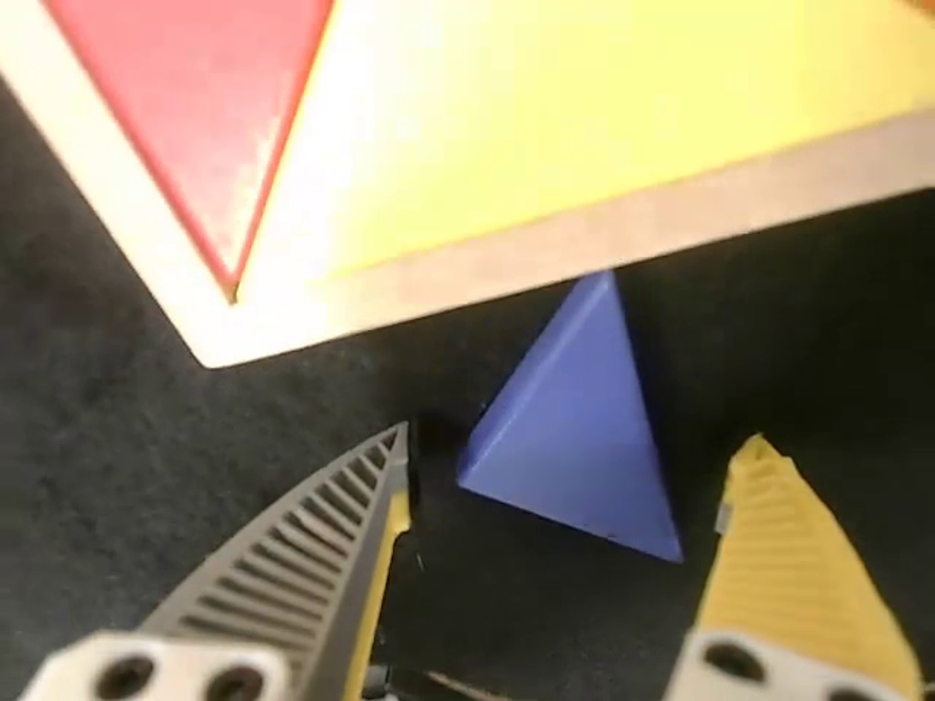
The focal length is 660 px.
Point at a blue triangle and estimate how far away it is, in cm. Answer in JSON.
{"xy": [560, 449], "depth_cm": 11.0}
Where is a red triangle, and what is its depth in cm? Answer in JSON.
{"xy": [199, 79], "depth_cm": 8.0}
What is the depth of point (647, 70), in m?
0.077
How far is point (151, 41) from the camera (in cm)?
7.8
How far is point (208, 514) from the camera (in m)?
0.135
